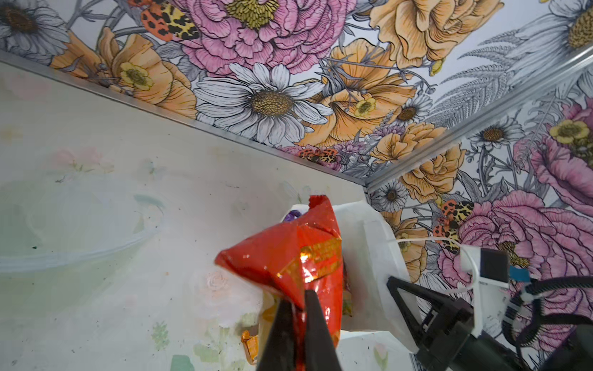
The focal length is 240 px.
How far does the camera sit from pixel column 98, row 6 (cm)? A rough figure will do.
38 centimetres
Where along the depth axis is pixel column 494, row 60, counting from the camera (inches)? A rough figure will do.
22 inches
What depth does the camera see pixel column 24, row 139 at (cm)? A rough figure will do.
37 centimetres
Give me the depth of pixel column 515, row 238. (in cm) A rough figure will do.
63 centimetres
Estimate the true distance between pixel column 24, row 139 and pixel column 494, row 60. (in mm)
953 millimetres
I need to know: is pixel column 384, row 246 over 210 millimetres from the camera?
Yes
